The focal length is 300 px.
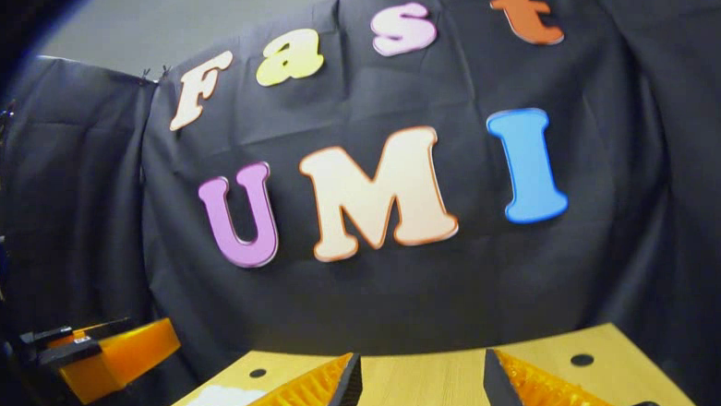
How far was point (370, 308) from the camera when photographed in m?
0.752

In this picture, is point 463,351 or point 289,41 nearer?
point 463,351

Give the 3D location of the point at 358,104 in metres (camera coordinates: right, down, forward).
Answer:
(-0.015, -0.314, 0.793)

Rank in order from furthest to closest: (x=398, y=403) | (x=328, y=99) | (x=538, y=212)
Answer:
(x=328, y=99) > (x=538, y=212) > (x=398, y=403)

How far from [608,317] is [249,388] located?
1.039 m

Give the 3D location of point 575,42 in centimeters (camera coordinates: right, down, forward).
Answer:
(61.1, -60.5, 60.6)

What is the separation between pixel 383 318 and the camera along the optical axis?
74.1 centimetres

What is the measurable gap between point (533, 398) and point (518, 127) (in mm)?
750

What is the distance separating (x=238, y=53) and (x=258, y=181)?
1.903ft

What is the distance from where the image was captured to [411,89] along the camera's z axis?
0.757 m

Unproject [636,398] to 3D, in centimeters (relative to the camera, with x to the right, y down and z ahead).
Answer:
(47.2, 38.8, 22.8)

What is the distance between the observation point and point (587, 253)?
0.584 meters

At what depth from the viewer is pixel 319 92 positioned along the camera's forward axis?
0.825 meters

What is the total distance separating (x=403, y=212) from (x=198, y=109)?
85.3cm

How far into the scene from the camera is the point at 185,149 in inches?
36.05

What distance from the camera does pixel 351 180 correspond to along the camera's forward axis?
2.549 ft

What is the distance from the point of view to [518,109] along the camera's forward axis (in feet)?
2.197

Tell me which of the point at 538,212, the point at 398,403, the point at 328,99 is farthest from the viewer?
the point at 328,99

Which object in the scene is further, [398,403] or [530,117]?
[530,117]

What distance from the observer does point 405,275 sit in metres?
0.729

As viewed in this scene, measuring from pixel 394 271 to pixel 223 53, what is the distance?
1091 mm

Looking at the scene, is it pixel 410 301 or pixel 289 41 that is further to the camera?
pixel 289 41

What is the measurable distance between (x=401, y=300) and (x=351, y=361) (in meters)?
0.642
